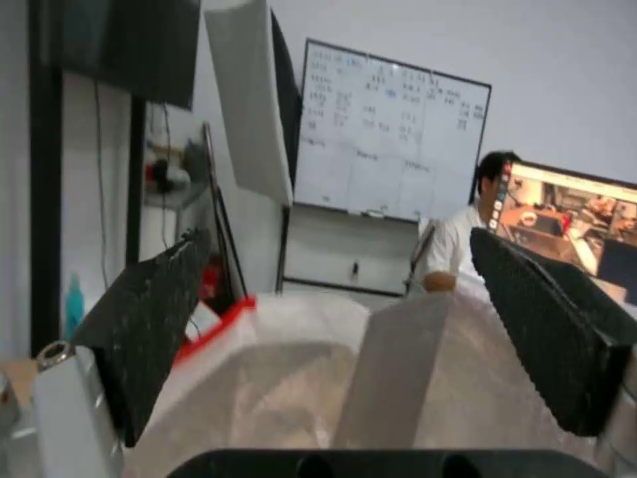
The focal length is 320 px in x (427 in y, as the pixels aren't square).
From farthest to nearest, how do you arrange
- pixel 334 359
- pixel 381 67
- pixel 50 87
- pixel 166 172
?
pixel 381 67 > pixel 166 172 > pixel 50 87 > pixel 334 359

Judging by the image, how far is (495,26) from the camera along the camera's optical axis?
8.702 ft

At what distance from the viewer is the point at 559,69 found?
2793 millimetres

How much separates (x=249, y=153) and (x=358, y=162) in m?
1.144

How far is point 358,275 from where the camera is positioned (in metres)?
2.957

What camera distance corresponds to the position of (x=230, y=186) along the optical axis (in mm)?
2673

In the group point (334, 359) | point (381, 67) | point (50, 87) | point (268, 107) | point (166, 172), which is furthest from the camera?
point (381, 67)

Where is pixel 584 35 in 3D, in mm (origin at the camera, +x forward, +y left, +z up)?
(2772, -2291, 1317)

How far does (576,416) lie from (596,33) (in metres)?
3.837

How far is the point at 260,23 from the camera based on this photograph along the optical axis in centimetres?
130.2

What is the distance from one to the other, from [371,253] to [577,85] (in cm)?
214.4

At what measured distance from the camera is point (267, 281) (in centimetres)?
286.5

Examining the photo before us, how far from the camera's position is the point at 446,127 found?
266.8 centimetres

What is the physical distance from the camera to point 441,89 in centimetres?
259.9

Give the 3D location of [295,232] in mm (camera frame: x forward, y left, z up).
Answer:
(2790, 204, 38)

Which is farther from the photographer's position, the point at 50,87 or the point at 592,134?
the point at 592,134

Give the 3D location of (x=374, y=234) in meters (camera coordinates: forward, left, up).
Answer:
(2.913, -0.497, 0.031)

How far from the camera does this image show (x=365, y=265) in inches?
116.38

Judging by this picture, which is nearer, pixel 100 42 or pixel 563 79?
pixel 100 42

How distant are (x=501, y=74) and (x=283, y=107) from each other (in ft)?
7.245

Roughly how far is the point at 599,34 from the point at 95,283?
3892 millimetres

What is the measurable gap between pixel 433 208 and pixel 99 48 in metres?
2.547
